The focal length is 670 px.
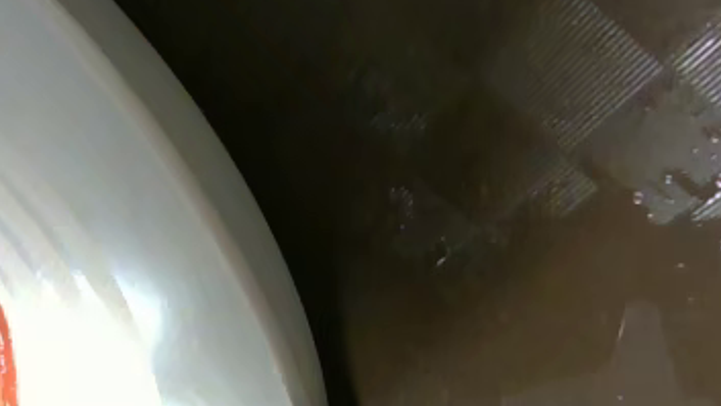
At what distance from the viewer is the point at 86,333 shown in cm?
9.7

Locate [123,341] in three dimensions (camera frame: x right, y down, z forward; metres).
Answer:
(-0.035, 0.021, 0.096)

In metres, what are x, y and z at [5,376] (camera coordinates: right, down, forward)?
(-0.061, 0.030, 0.109)

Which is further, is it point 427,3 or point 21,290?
point 21,290

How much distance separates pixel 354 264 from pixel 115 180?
3.2 centimetres

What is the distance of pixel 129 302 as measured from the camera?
0.09m

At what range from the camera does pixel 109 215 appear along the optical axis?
0.09 metres

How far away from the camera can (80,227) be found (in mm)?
87

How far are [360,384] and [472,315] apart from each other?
21mm

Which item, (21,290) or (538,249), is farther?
(21,290)

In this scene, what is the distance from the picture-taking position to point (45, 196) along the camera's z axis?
0.284 ft

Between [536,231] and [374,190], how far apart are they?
0.02m

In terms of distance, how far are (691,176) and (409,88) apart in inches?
1.17

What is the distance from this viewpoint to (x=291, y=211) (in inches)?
3.25

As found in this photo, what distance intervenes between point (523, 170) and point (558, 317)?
0.76 inches

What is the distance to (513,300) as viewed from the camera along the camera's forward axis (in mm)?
80

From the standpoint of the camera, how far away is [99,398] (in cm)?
10.4

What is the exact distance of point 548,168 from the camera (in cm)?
7.1

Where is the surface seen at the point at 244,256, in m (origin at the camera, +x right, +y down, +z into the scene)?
(-0.014, 0.006, 0.079)

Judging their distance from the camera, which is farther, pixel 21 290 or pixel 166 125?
pixel 21 290
